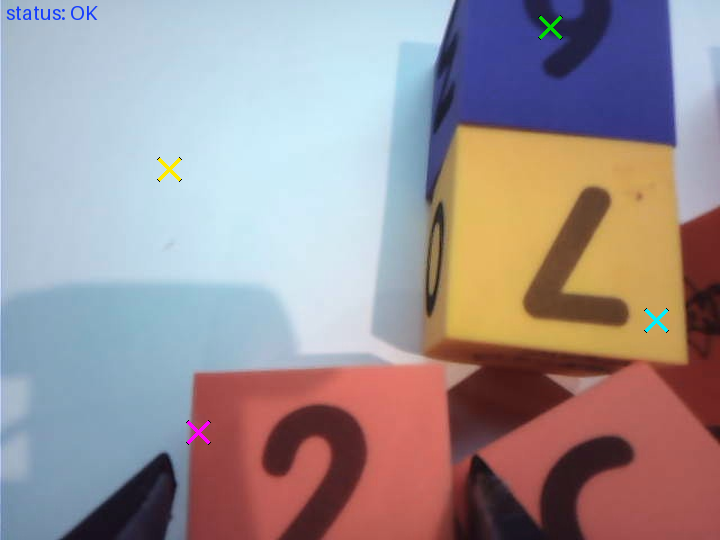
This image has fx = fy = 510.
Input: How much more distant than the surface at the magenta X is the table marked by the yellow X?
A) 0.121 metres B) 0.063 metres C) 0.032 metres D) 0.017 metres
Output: B
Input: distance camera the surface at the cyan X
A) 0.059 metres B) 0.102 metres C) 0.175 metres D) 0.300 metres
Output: B
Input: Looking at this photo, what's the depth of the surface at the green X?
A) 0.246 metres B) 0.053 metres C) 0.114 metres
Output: C
